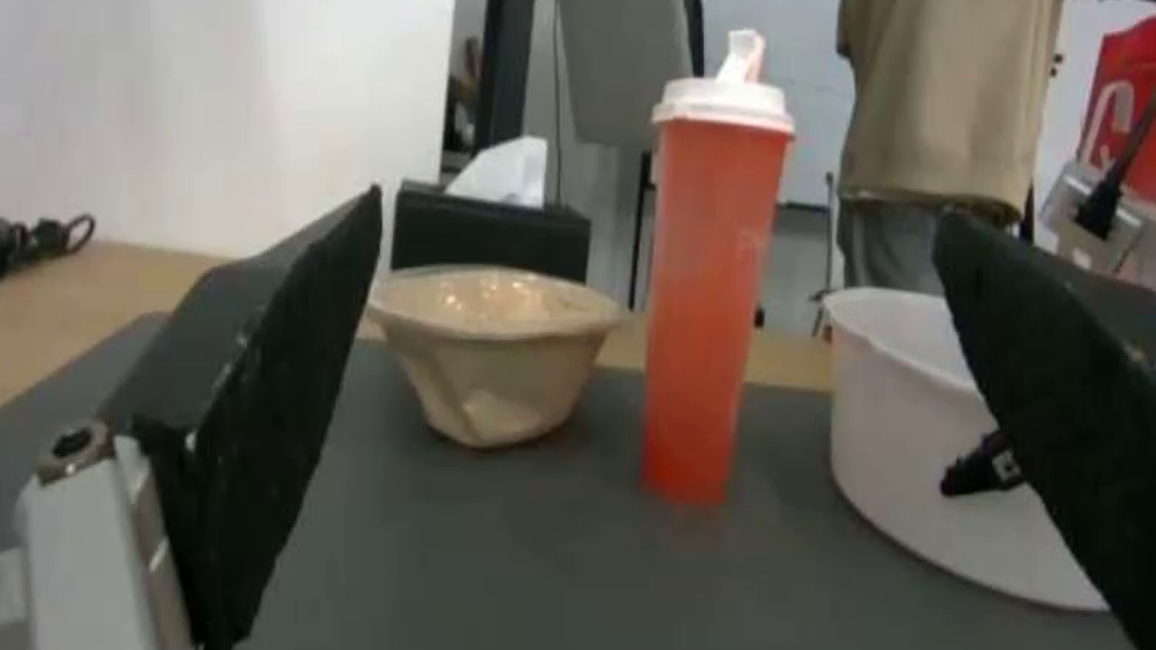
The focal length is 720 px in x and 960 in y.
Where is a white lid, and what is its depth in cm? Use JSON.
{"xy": [713, 101], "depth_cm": 40.4}
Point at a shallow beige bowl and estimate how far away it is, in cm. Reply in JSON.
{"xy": [495, 344], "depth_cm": 42.3}
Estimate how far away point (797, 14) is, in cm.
286.3
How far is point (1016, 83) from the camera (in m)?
1.28
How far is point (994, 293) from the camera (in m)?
0.11
